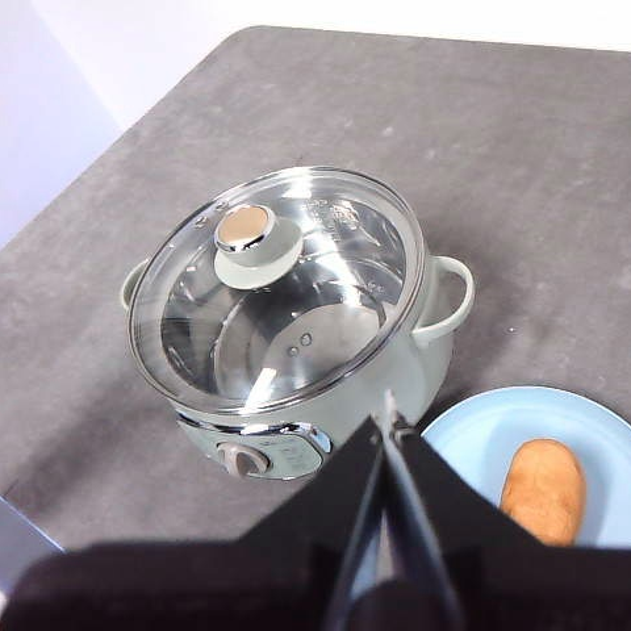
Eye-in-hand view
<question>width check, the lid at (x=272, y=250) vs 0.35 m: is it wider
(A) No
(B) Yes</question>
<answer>A</answer>
